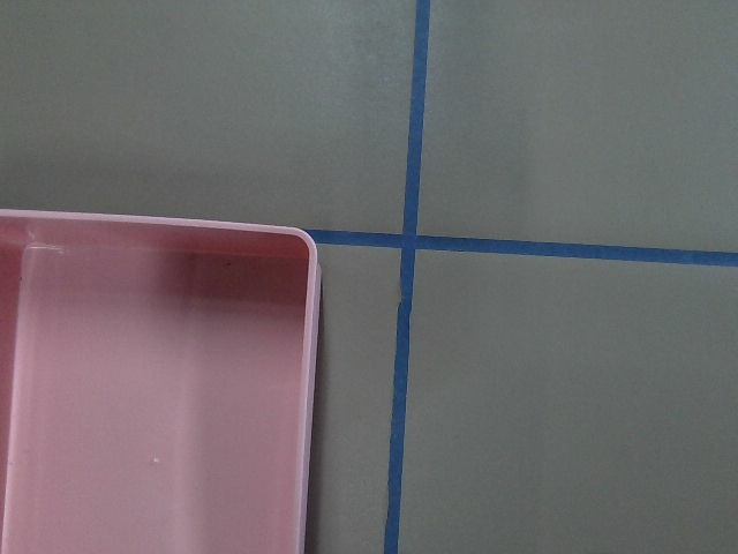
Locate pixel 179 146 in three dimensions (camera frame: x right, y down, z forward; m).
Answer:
(-0.143, -0.097, 0.400)

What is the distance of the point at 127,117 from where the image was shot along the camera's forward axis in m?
0.401

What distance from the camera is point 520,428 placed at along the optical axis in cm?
38.9

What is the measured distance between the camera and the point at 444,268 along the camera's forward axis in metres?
0.393

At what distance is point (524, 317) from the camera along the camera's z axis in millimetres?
391

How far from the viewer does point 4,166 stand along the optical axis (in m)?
0.402

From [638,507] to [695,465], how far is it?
0.052 meters

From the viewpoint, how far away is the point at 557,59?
396 millimetres

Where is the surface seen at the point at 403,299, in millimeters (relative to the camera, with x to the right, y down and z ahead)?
(24, 18, 393)

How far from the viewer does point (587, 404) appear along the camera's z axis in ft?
1.274

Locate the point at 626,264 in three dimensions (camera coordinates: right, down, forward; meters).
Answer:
(0.188, -0.008, 0.391)

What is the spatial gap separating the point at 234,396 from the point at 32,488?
163 millimetres

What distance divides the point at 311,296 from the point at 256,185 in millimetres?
142

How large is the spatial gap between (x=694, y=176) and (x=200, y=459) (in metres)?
0.418

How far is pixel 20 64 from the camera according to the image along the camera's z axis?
40.4 cm

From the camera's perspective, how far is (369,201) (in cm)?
39.6

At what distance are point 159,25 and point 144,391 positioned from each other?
274 millimetres

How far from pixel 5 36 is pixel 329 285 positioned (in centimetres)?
31.4
